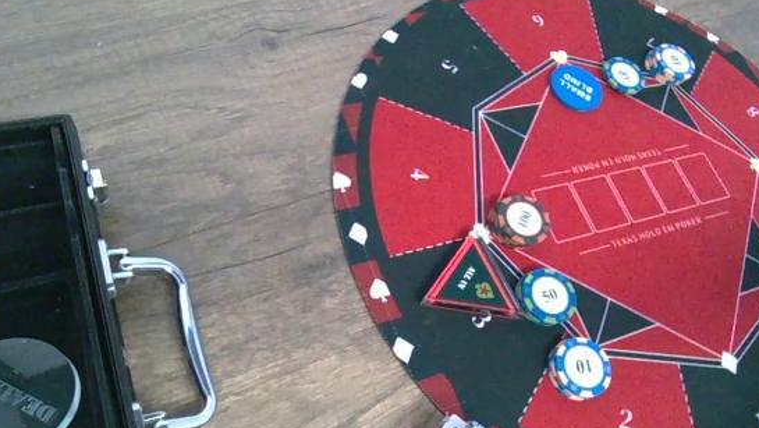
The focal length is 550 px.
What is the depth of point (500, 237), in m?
0.388
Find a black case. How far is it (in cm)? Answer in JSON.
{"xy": [28, 273], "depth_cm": 30.9}
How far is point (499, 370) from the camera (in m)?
0.354
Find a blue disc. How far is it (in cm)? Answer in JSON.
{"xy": [575, 85], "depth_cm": 46.9}
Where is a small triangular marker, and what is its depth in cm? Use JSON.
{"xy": [470, 285], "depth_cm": 36.8}
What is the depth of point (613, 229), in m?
0.421
